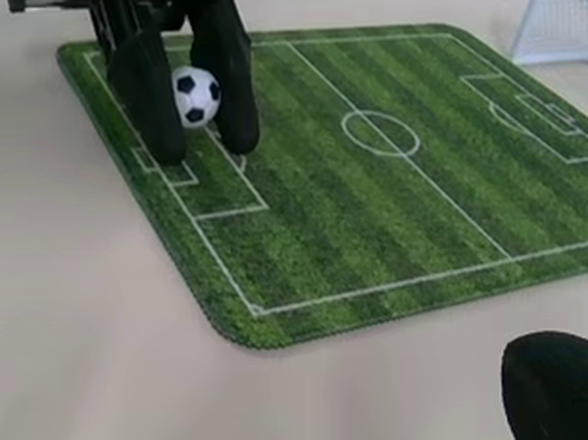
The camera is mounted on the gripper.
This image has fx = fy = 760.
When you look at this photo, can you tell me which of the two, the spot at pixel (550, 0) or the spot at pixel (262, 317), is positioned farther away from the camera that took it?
Looking at the spot at pixel (550, 0) and the spot at pixel (262, 317), the one further back is the spot at pixel (550, 0).
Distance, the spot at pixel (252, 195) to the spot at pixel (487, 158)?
A string stretched from the spot at pixel (252, 195) to the spot at pixel (487, 158) would measure 11.4 cm.
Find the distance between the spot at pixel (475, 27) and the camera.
The spot at pixel (475, 27) sits 46.5 cm from the camera.
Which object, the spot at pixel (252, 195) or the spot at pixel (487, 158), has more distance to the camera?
Of the spot at pixel (252, 195) and the spot at pixel (487, 158), the more distant from the viewpoint is the spot at pixel (487, 158).
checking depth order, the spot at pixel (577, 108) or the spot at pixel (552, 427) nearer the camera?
The spot at pixel (577, 108) and the spot at pixel (552, 427) differ in depth, and the closer of them is the spot at pixel (552, 427).
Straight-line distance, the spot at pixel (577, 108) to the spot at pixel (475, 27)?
In the real scene, the spot at pixel (577, 108) and the spot at pixel (475, 27) are separated by 9.3 cm, point to point.
